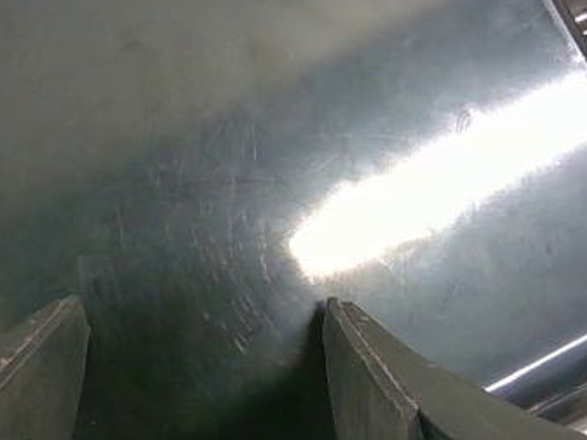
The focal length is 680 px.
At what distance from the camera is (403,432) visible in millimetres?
86

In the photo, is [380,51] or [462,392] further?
[380,51]

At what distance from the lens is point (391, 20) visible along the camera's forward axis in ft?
0.539

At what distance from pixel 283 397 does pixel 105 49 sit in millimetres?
91

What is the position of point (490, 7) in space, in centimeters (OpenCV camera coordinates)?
(4.6, -5.0, 16.7)

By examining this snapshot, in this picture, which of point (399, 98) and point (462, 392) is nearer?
point (462, 392)

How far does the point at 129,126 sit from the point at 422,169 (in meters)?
0.069

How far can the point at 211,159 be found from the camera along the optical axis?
6.18 inches

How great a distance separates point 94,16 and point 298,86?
51 millimetres

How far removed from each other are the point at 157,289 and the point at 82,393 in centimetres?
2.9

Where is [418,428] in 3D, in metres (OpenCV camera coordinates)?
(0.015, 0.025, 0.082)

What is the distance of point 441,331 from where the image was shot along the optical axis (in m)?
0.158

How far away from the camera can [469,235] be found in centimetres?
16.1

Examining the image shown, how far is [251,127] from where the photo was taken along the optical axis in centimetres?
15.9

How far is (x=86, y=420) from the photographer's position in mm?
149

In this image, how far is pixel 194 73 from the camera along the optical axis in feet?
0.521

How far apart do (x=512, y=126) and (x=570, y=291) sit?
0.040 metres

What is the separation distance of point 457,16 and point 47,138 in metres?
0.101

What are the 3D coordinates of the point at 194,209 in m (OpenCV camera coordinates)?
(-0.023, -0.002, 0.156)

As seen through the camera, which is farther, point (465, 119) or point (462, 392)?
point (465, 119)

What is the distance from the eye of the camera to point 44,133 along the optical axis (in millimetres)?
155
